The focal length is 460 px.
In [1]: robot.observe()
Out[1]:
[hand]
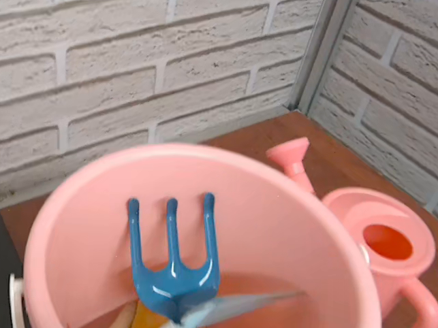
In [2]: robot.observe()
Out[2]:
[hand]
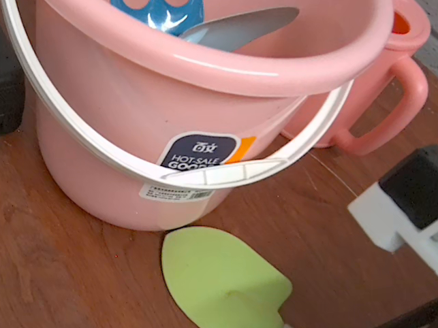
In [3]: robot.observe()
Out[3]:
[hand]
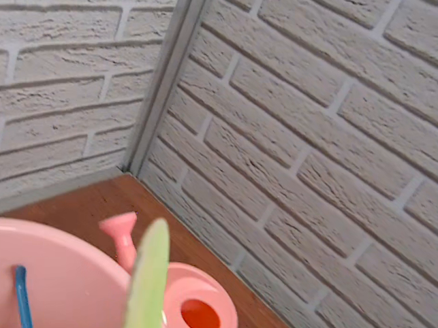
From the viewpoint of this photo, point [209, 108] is 730 millimeters away.
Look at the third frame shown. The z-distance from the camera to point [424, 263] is 606 millimeters.
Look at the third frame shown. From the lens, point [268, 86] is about 673 millimeters away.
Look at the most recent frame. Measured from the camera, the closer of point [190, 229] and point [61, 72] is point [61, 72].
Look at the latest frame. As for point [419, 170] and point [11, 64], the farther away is point [419, 170].
